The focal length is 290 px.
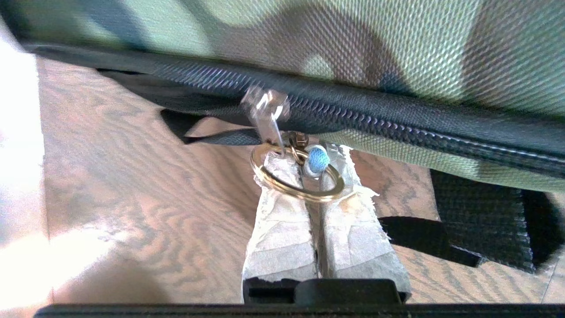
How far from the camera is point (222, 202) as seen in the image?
32.5 cm

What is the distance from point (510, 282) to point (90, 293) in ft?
2.088

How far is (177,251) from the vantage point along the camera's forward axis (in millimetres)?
380

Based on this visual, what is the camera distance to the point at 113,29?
0.348ft

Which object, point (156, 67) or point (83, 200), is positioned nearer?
point (156, 67)

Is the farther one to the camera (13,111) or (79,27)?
(13,111)

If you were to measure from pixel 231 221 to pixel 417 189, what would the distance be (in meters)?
0.198

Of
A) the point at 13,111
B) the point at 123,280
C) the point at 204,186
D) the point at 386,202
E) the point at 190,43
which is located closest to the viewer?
the point at 190,43

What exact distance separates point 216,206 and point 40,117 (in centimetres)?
44.4

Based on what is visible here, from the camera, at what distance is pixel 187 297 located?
1.259 ft

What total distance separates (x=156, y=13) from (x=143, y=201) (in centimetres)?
36.2

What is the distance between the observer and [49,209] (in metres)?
0.563

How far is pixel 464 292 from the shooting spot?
21.2 centimetres

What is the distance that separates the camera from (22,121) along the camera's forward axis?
567 mm

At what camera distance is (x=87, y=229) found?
19.63 inches

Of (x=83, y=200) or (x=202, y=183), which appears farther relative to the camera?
(x=83, y=200)

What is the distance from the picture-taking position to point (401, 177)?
0.723ft

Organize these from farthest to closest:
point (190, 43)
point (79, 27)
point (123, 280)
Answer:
1. point (123, 280)
2. point (79, 27)
3. point (190, 43)

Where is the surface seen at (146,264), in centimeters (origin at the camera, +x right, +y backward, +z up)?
(-20.4, -42.2, -15.1)

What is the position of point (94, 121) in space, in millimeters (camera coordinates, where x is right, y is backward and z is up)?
(-292, -437, 63)

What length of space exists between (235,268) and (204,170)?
11.9cm

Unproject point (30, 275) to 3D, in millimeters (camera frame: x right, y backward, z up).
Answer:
(-592, -662, -262)
